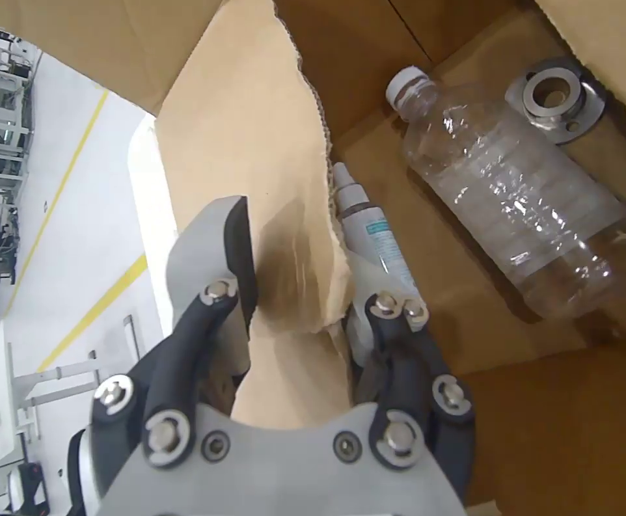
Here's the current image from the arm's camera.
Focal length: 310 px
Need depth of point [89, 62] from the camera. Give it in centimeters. 16.6 centimeters
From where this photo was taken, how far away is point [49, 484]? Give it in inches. 111.1 inches
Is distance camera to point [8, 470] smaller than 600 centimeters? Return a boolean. true
